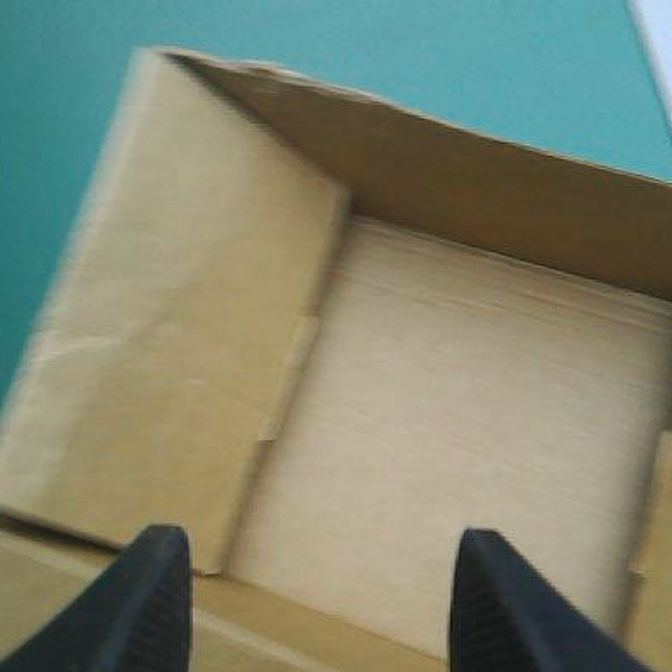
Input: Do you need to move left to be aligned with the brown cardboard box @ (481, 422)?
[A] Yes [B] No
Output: B
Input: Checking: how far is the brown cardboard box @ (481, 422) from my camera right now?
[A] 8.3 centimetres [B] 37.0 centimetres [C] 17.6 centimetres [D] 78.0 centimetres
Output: B
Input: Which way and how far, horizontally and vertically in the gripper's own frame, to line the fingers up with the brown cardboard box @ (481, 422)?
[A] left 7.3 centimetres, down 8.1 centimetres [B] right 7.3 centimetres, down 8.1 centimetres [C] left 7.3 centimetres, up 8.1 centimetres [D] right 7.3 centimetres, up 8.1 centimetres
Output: B
